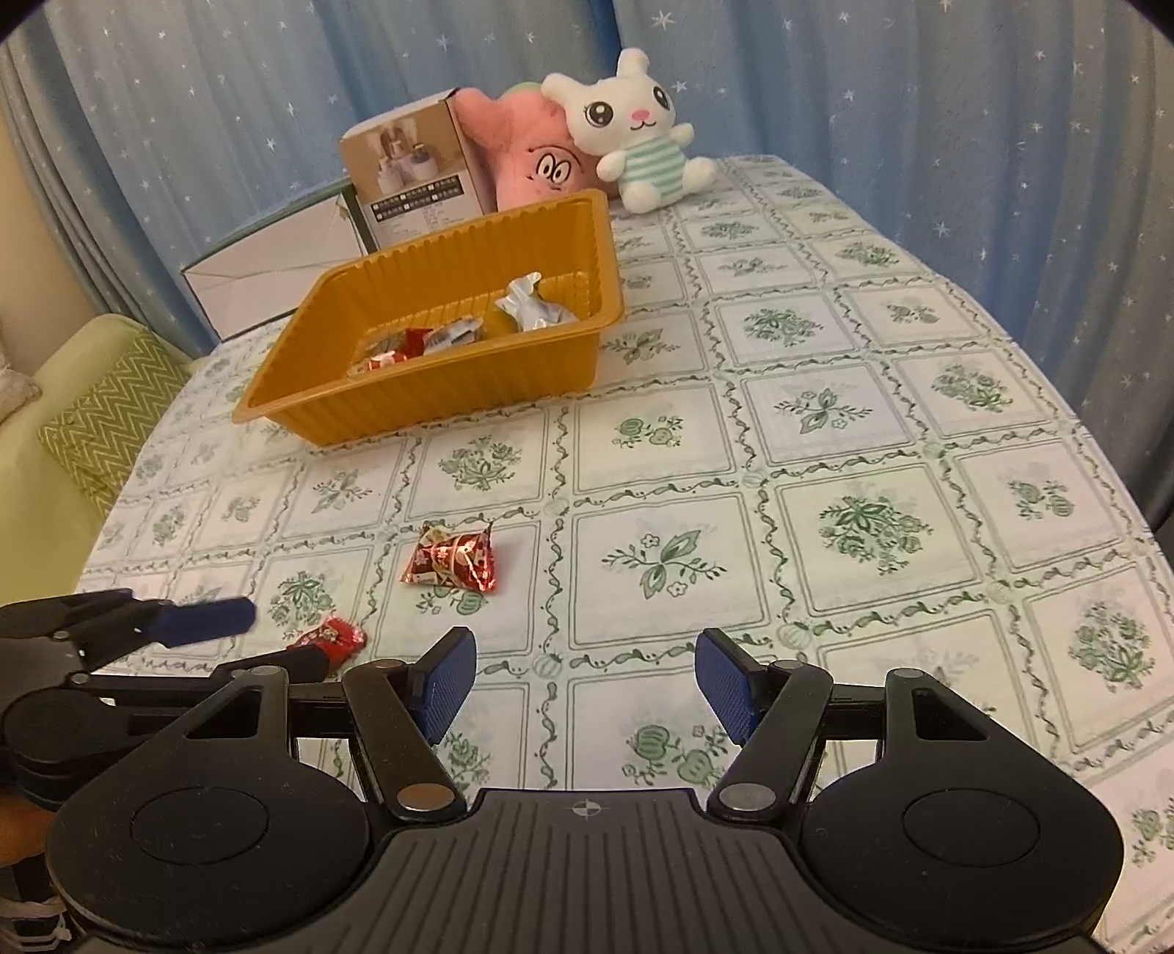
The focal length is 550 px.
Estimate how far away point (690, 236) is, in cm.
45.5
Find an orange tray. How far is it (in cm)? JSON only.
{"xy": [434, 279], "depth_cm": 44.0}
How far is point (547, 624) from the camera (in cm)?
23.7
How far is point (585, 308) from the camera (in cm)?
39.8
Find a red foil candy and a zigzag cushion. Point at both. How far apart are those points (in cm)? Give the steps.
Red foil candy: pixel (442, 558), depth ≈ 25.7 cm
Zigzag cushion: pixel (140, 398), depth ≈ 95.1 cm
Difference across the image ≈ 100.5 cm
Depth difference = 95.1 - 25.7 = 69.4 cm
Distance = √(difference across the image² + depth difference²) = √(100.5² + 69.4²) = 122.1 cm
